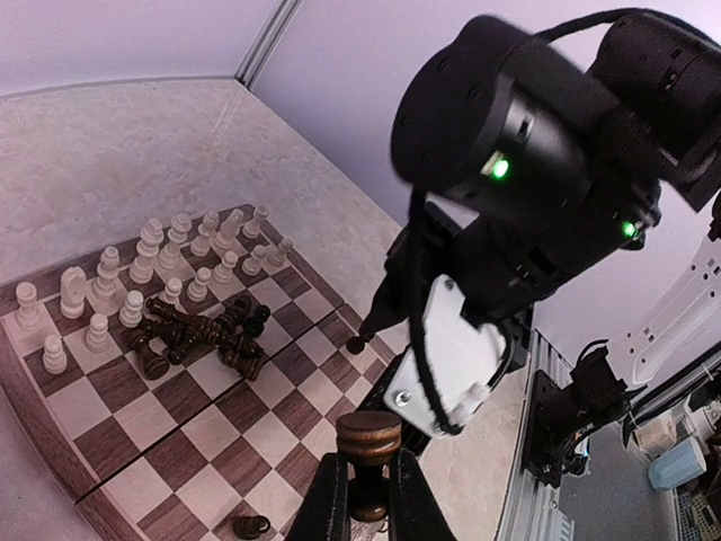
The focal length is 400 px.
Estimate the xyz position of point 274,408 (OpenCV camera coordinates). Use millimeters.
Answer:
(-61, 96, 263)

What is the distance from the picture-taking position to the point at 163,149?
0.410 m

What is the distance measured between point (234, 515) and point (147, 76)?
613 millimetres

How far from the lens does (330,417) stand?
285 mm

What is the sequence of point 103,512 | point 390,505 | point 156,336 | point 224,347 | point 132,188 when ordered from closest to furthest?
point 390,505 < point 103,512 < point 156,336 < point 224,347 < point 132,188

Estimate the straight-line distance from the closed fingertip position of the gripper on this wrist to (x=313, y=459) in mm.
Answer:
181

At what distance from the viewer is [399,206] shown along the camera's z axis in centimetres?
69.8

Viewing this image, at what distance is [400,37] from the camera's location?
1.906ft

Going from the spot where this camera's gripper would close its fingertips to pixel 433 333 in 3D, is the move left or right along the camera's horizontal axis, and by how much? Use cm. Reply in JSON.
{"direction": "right", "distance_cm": 3.2}

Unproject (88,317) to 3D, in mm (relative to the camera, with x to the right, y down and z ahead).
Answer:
(-181, 30, 219)

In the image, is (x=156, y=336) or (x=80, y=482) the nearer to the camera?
(x=80, y=482)

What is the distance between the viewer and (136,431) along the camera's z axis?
0.639 ft

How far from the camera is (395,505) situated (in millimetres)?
68

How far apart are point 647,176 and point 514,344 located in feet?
0.386

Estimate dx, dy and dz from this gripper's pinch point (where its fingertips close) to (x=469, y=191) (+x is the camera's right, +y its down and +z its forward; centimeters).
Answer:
(3.1, -7.5, 2.2)

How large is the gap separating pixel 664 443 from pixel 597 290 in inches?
15.40

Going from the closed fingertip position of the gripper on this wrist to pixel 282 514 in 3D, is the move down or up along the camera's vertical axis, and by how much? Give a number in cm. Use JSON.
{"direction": "down", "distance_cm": 10.0}

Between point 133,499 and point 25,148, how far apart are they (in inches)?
13.53

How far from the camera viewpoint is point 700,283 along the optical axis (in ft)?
1.059

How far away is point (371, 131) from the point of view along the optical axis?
0.667m

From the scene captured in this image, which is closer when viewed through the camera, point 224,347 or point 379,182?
point 224,347

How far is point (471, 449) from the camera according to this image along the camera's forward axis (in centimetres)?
38.2

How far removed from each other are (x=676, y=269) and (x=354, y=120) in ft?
2.034

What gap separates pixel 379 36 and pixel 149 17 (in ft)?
1.218

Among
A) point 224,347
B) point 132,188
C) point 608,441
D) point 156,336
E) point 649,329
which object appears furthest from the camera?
point 608,441

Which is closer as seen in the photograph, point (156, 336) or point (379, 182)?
point (156, 336)

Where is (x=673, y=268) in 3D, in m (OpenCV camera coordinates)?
(0.521, -0.004, 0.526)
